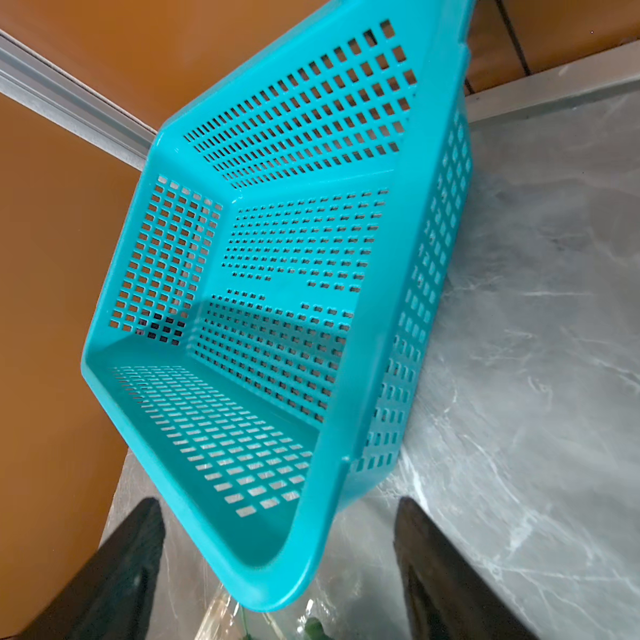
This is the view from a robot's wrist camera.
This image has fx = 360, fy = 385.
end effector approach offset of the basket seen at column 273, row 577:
0.4 inches
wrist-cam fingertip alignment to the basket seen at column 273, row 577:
0.1 inches left, 1.7 inches down
